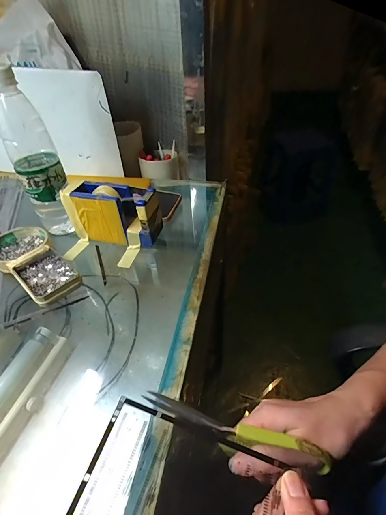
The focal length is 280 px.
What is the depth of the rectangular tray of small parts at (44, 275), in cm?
38.9
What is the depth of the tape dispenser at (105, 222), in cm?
41.9
